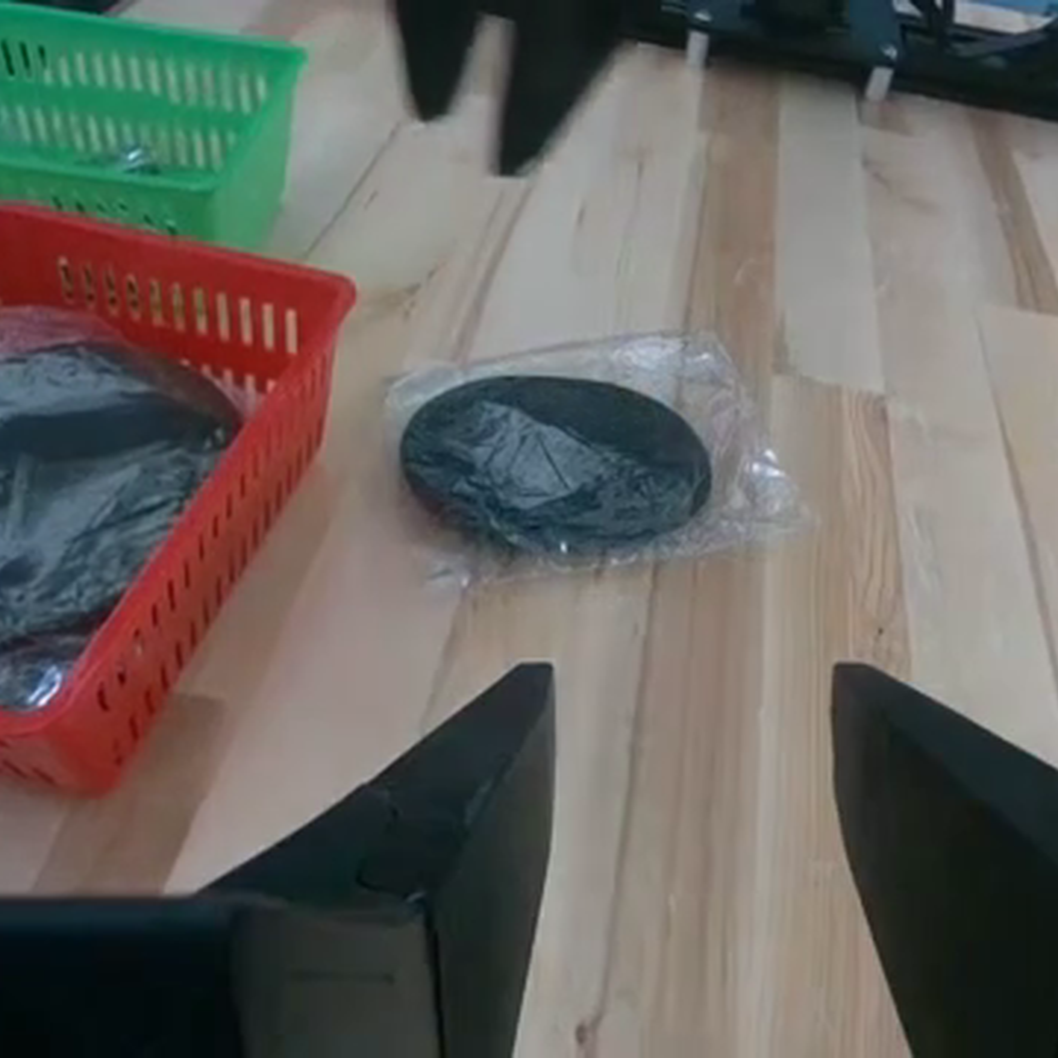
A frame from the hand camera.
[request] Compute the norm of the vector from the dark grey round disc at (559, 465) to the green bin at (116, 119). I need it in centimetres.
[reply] 25.2 cm
